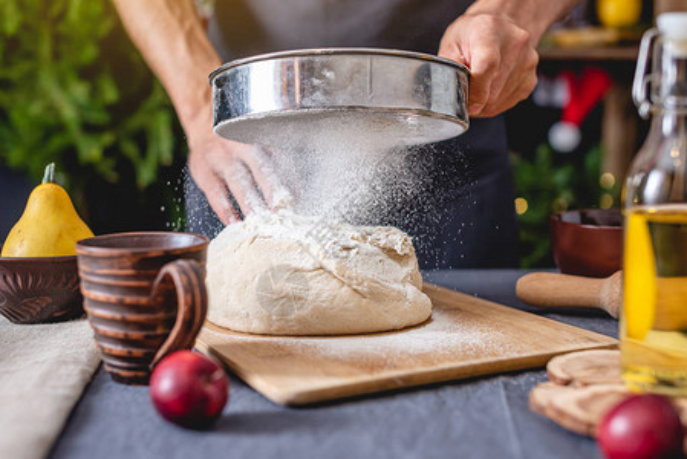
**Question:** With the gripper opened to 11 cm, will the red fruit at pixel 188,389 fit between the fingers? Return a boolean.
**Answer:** True

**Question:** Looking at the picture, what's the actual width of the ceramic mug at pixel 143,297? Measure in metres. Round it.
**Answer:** ~0.09 m.

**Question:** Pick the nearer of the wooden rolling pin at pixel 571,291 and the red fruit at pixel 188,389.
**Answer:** The red fruit.

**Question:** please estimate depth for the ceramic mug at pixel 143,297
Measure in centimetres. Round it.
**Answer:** ~73 cm.

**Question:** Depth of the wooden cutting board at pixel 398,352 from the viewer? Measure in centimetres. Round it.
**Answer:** ~79 cm.

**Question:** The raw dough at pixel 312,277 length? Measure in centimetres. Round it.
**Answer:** ~18 cm.

